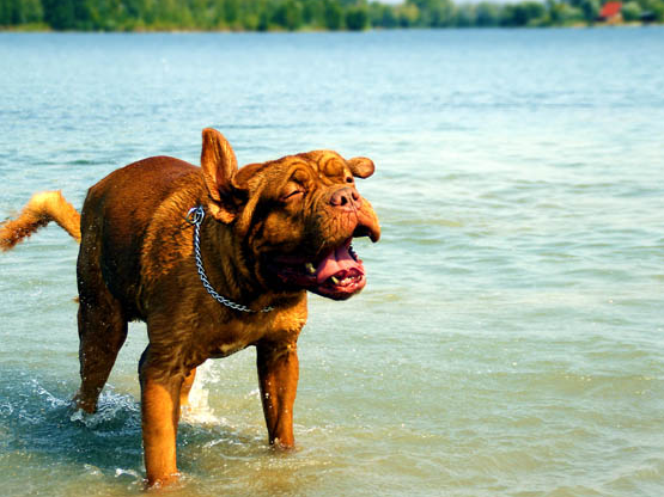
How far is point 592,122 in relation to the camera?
83.9ft

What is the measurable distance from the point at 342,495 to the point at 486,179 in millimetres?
11018

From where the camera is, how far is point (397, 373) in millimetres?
7197

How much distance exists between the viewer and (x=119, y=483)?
540cm

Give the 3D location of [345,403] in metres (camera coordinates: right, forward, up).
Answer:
(0.09, 6.70, -1.04)

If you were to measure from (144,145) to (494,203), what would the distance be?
8778 millimetres

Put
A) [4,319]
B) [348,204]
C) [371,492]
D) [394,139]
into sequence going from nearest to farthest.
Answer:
[348,204], [371,492], [4,319], [394,139]

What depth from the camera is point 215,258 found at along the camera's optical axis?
15.8 ft

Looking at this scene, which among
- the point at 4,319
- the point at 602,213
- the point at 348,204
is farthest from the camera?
the point at 602,213

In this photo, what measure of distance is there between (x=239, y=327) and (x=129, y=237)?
888mm

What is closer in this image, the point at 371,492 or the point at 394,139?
the point at 371,492

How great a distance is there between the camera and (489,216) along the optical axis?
42.1ft

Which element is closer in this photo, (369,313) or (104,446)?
(104,446)

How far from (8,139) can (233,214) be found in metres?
17.1

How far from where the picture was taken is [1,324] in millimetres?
8207

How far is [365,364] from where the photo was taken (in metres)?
7.39

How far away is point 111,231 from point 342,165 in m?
1.59

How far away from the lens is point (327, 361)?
7.50m

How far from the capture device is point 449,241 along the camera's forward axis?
1140cm

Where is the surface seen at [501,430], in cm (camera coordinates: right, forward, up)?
(105, 618, -113)

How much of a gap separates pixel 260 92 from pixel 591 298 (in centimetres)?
3179

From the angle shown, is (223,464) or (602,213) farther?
(602,213)

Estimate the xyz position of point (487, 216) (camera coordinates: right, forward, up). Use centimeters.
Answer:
(200, 1283, 41)
